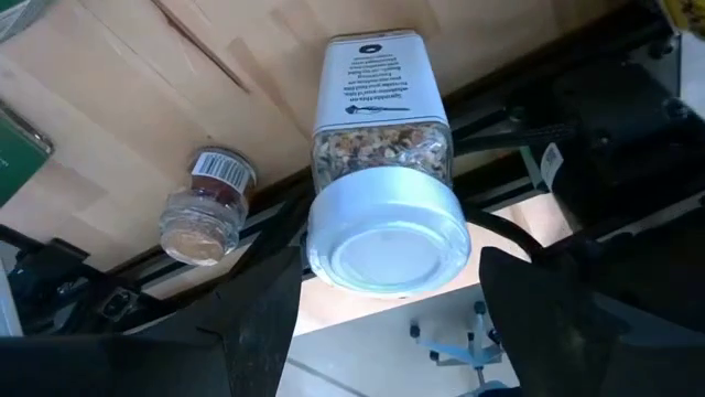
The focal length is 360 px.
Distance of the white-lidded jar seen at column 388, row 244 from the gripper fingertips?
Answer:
1.5 cm.
